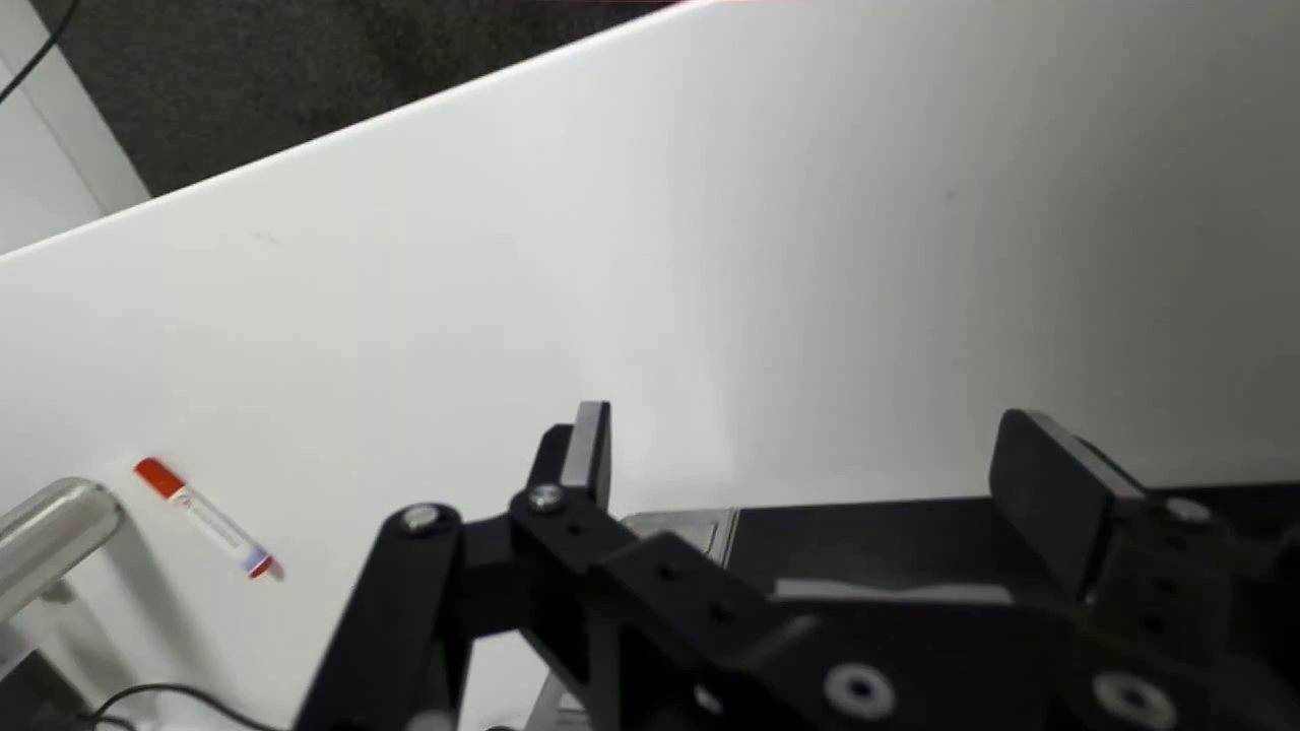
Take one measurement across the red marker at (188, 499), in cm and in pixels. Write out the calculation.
Real size ≈ 14.0 cm
Edge pixels: (145, 459), (265, 571)
Size in pixels = √((265 − 145)² + (571 − 459)²) = 164 px
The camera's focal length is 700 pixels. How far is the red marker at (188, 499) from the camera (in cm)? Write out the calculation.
Depth = focal length × real size / size in pixels = 700 × 14.0 / 164 = 59.8 cm
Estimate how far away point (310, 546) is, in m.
0.601
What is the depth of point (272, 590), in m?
0.657
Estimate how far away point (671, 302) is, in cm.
38.0
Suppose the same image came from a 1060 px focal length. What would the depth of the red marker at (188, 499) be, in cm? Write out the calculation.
Depth = focal length × real size / size in pixels = 1060 × 14.0 / 164 = 90.5 cm
